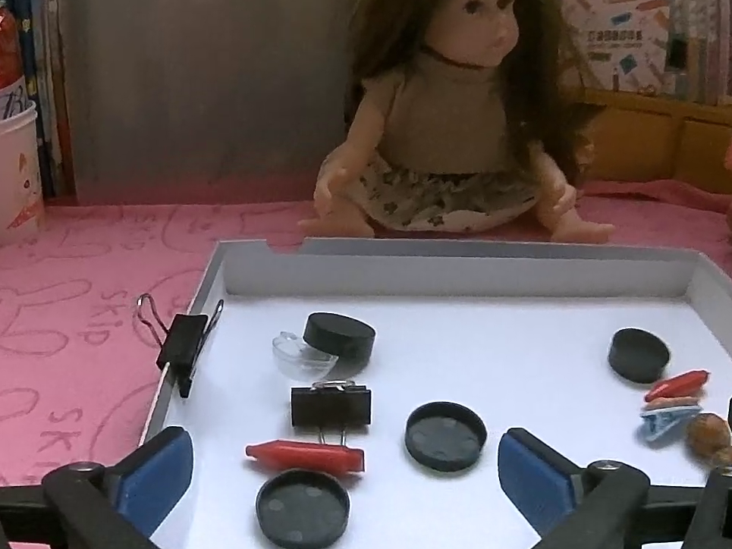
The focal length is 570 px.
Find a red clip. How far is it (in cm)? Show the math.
Pixel: (305, 456)
Opposite edges: (245, 451), (364, 463)
Apparent size = √((364 - 245)² + (463 - 451)²) = 120 px
True size ≈ 4.7 cm
Depth = focal length × true size / apparent size = 570 × 4.7 / 120 = 22.3 cm
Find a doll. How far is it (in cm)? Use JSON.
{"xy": [455, 124], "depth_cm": 38.0}
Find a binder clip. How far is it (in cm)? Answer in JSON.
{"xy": [183, 344], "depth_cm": 22.9}
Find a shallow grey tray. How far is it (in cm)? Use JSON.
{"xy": [459, 268], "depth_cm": 31.9}
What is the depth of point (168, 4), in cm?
39.5
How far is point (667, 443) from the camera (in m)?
0.229
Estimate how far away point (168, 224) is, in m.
0.406
